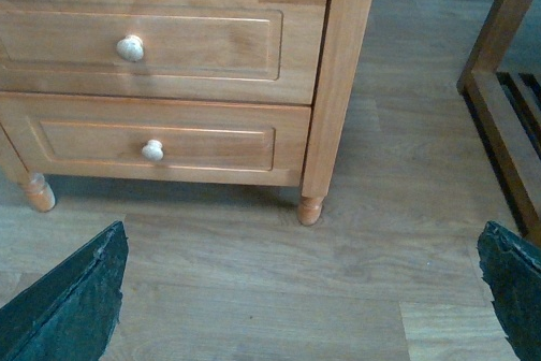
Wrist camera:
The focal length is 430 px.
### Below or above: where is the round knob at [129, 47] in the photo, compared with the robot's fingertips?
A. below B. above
B.

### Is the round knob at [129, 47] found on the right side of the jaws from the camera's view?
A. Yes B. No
B.

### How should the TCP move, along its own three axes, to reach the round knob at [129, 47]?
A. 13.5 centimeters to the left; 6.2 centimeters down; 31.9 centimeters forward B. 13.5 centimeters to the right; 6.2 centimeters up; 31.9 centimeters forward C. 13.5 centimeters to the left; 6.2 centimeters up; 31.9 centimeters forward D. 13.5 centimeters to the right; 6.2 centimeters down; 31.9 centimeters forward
A.

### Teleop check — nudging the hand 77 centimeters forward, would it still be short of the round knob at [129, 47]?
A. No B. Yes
A.

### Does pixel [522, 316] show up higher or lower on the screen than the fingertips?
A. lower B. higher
A.

